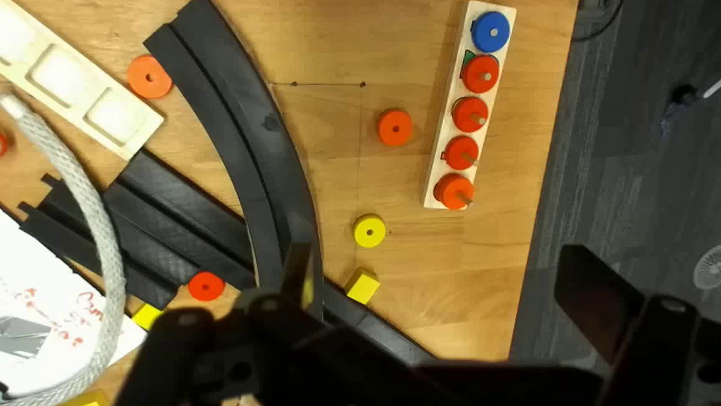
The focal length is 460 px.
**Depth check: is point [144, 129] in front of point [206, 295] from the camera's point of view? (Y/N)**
Y.

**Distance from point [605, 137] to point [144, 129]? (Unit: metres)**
1.437m.

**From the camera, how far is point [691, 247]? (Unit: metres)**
1.746m.

